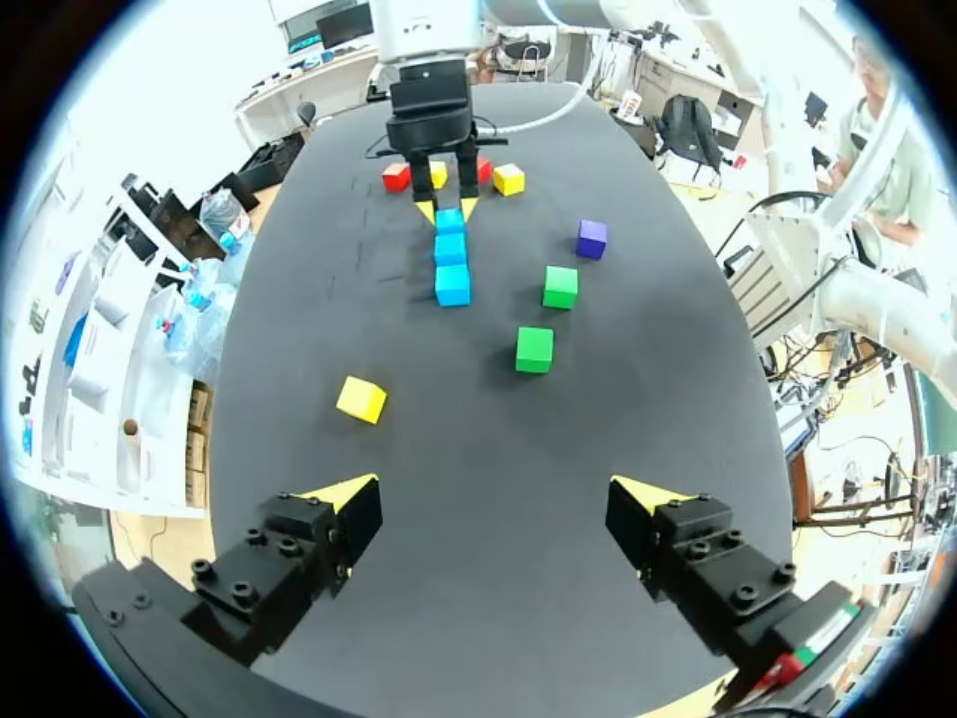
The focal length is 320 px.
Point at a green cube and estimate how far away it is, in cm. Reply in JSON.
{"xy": [533, 355], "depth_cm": 26.1}
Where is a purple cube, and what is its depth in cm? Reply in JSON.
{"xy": [592, 232], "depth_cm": 30.9}
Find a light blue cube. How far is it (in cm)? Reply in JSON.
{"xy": [450, 246], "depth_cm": 30.7}
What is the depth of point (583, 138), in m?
0.437
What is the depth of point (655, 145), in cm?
139.9
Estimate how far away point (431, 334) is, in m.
0.304
